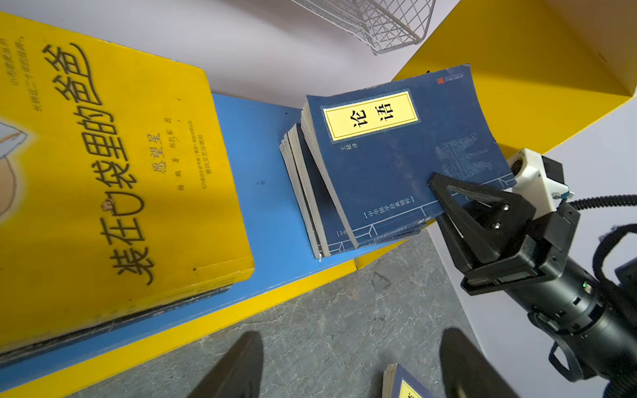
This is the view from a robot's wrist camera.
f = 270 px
| camera range to point [629, 380] | 18.0 cm |
| camera-to-navy book located at [395, 149] distance | 23.2 cm |
| point [64, 240] distance from viewpoint | 13.4 cm |
| camera depth of point [490, 184] | 23.6 cm |
| spatial distance point [342, 213] to the navy book located at [395, 149] | 7.2 cm |
| point [507, 71] behind point [488, 278] (depth) | 6.7 cm |
